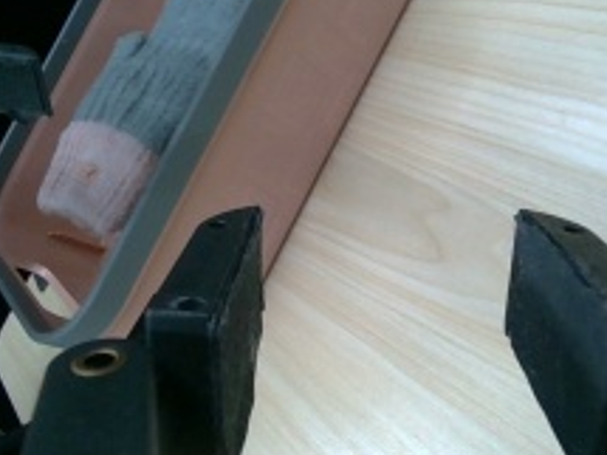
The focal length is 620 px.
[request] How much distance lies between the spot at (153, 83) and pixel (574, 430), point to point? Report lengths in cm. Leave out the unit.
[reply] 29.4
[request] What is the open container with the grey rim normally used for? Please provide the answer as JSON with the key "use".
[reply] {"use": "storing or carrying items"}
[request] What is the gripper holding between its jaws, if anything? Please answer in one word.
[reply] Nothing
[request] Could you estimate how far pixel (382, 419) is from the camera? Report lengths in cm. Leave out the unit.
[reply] 24.9
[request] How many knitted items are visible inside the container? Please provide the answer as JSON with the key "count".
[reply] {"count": 1}
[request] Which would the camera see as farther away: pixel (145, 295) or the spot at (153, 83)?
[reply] spot at (153, 83)
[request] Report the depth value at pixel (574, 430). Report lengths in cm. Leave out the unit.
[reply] 7.9
